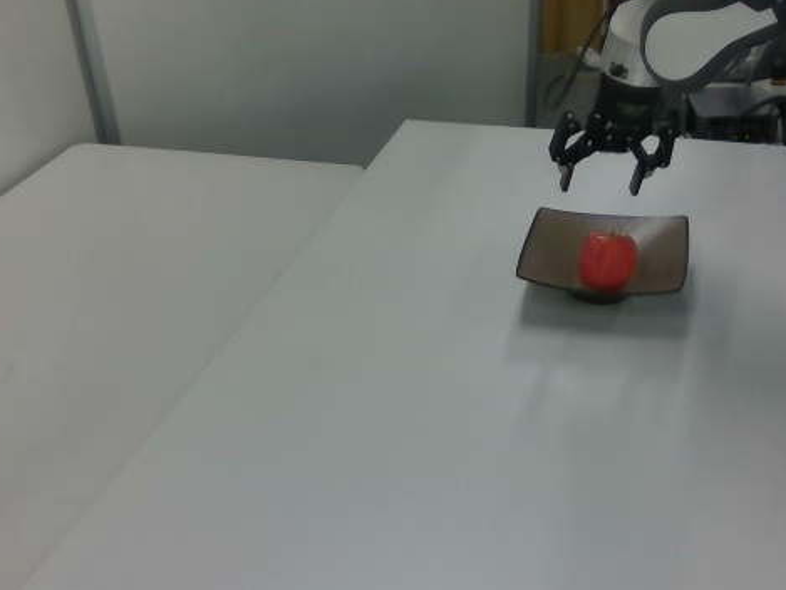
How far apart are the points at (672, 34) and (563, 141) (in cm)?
25.7
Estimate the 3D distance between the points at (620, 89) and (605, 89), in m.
0.02
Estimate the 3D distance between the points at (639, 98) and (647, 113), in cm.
2.8
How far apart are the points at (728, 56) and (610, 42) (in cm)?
19.4
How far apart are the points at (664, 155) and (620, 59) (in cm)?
16.4
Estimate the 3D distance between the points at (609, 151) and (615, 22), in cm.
16.9
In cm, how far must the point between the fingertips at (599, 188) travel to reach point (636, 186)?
4.7
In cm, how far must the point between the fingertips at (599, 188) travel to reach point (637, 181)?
4.9
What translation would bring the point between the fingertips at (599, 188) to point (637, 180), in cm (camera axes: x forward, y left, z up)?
-1.9, -4.5, 0.7
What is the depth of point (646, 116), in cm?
122.6
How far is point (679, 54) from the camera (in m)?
1.03
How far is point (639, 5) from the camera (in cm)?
112.7
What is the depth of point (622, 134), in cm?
126.8
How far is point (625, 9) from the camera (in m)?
1.15
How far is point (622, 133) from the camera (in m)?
1.27
